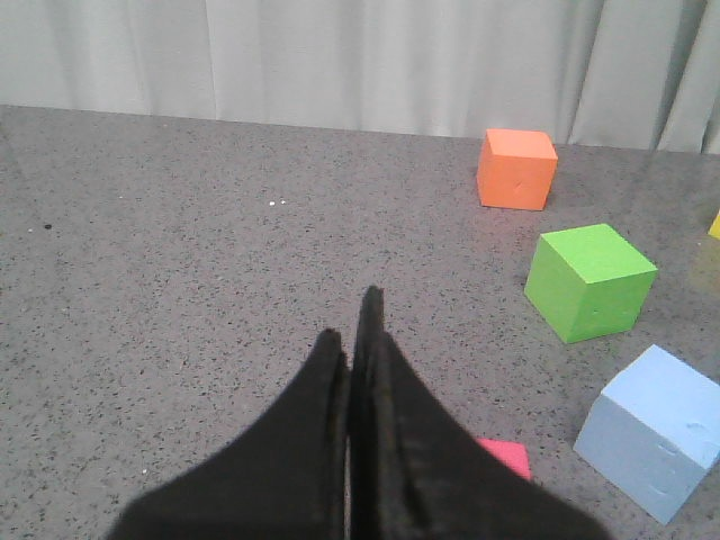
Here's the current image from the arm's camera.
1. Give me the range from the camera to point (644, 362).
~13.0 in
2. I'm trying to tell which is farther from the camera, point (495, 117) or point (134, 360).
Point (495, 117)
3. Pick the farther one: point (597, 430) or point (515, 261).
Point (515, 261)
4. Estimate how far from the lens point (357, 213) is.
~21.7 in
